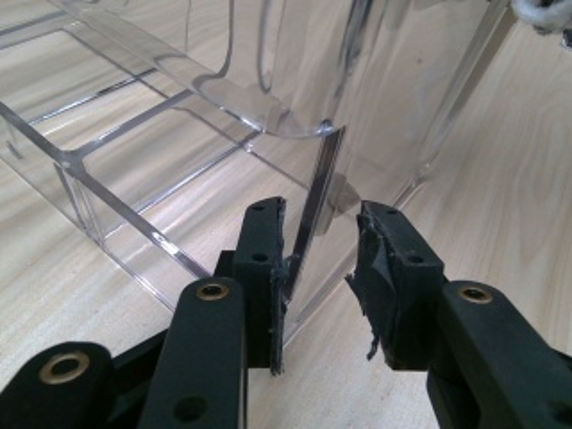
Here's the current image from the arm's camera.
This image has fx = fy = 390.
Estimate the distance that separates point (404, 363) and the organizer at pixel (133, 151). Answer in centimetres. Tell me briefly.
Straight line: 16 cm.
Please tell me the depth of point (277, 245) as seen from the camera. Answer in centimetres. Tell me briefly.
Somewhere near 8 cm.
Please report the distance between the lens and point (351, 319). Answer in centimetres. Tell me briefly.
15 cm.
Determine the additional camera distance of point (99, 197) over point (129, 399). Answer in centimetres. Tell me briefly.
Roughly 10 cm.
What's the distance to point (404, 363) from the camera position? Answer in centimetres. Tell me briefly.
Approximately 8 cm.
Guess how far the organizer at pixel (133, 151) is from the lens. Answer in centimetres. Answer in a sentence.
I'd say 19 cm.
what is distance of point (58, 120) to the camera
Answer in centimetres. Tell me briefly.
Close to 19 cm.
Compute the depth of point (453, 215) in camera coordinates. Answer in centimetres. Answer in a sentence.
That's 19 cm.
